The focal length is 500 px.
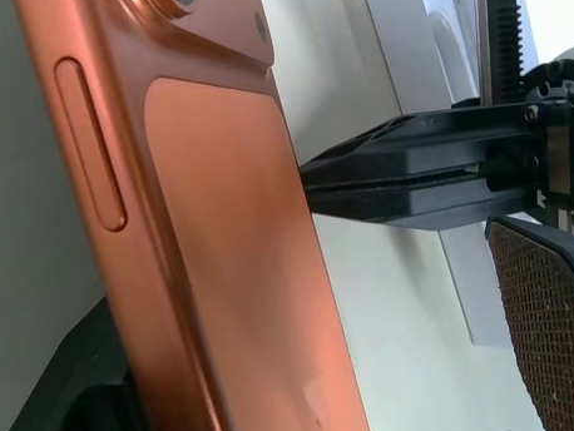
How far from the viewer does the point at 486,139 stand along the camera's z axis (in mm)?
128

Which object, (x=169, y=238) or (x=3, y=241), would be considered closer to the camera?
(x=169, y=238)

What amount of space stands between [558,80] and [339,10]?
0.283 feet

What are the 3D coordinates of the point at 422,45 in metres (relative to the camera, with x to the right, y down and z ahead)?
(0.061, -0.077, 0.217)

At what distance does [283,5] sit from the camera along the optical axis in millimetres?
156

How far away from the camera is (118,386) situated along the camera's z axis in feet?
0.204

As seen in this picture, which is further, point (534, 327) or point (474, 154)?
point (474, 154)

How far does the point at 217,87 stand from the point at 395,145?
58mm

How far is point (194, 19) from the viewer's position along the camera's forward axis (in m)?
0.072

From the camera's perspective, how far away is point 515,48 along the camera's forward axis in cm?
15.1

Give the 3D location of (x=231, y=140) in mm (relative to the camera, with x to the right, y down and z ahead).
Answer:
(-9, -12, 79)

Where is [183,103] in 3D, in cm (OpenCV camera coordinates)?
(-1.4, -1.5, 6.5)

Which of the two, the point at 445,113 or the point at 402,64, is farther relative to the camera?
the point at 402,64

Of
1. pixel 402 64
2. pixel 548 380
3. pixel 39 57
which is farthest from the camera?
pixel 402 64

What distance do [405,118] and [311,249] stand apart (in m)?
0.044

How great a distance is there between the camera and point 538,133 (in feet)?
0.432

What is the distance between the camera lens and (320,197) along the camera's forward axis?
0.124 meters

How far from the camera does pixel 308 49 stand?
16.6 centimetres

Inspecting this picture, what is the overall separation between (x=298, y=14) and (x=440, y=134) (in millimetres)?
71

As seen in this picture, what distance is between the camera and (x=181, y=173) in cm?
6.0

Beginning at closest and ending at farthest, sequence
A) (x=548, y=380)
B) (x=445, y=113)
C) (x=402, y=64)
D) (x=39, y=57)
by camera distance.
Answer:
(x=39, y=57)
(x=548, y=380)
(x=445, y=113)
(x=402, y=64)
